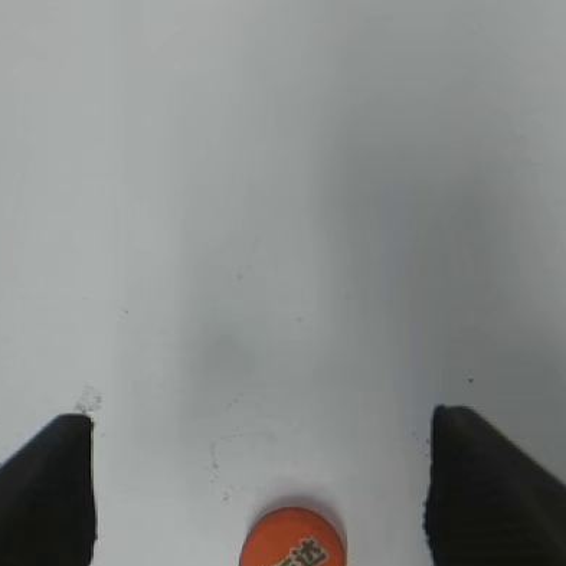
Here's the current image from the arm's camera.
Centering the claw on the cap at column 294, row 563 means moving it 0 inches right and 2 inches down.
